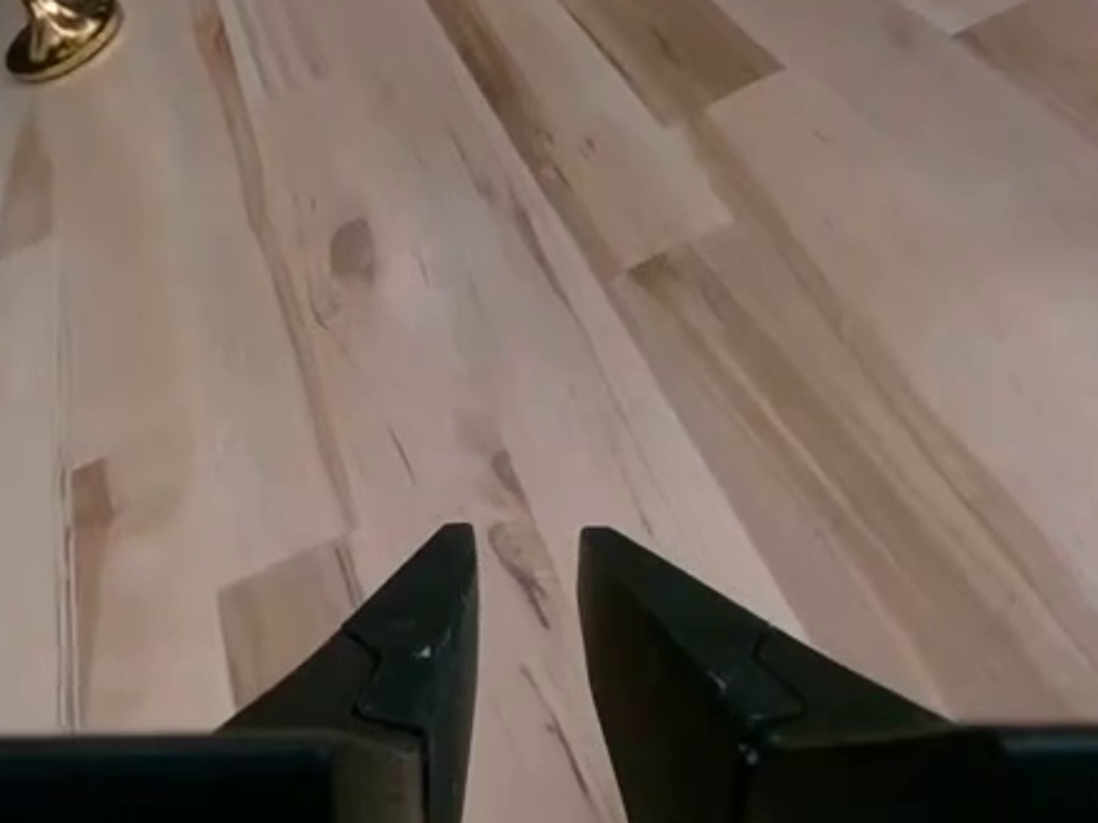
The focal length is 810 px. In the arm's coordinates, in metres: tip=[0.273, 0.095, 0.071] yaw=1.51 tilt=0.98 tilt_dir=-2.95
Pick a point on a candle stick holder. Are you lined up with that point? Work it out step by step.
Candle stick holder: at (73, 23)
Going straight down, the gripper lands at: (649, 712)
Gap right in the image ≈ -0.248 m
Gap up in the image ≈ 0.357 m
Image right, in the arm's axes = (cos(yaw), sin(yaw)) = (cos(1.51), sin(1.51)) = (0.061, 0.998)
Image up, in the arm's axes = (-sin(yaw), cos(yaw)) = (-0.998, 0.061)
Move = gap right × image right + gap up × image up = -0.248 × (0.061, 0.998) + 0.357 × (-0.998, 0.061) = (-0.371, -0.226) m
Target = tip + move = (0.273, 0.095) + (-0.371, -0.226) = (-0.098, -0.131) m
Distance to move = √((-0.371)² + (-0.226)²) = 0.434 m
Lined up (within 0.02 m)? 0.434 ≥ 0.02, so no
